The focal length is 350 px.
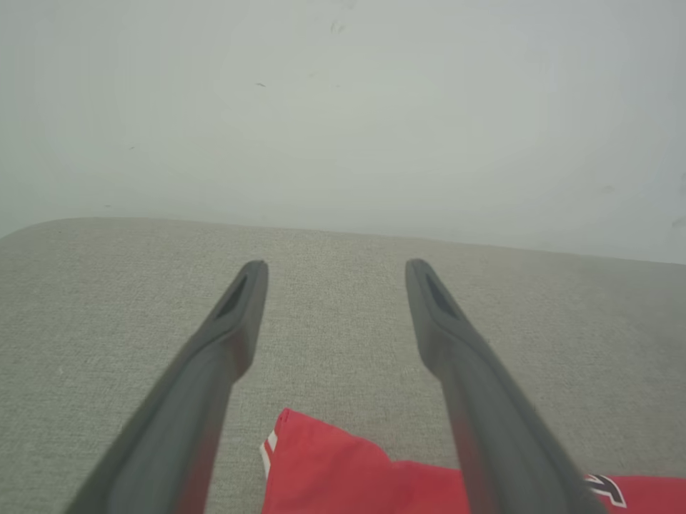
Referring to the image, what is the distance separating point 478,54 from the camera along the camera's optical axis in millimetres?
525

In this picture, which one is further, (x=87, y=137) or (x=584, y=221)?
(x=584, y=221)

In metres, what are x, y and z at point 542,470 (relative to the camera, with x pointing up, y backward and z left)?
(-0.032, -0.052, -0.030)

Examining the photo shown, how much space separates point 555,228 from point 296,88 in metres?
0.56

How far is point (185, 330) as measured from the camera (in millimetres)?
288

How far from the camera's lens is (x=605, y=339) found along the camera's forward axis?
0.33 m

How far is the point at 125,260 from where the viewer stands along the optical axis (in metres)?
0.37

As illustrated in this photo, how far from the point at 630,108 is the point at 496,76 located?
0.840 ft

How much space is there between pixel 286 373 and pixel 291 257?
169 mm

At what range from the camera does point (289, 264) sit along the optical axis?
0.39 meters

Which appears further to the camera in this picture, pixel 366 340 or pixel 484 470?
pixel 366 340

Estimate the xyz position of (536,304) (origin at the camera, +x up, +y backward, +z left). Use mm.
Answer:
(-51, -373, -208)

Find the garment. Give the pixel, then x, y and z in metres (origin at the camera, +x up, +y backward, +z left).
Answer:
(337, 472), at (-0.119, -0.197, 0.003)

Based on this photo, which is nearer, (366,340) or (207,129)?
(366,340)

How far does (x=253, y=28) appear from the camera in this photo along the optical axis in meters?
0.50

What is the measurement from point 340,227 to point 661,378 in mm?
493

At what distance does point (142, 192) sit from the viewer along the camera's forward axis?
621mm

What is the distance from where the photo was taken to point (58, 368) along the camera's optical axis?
248 mm
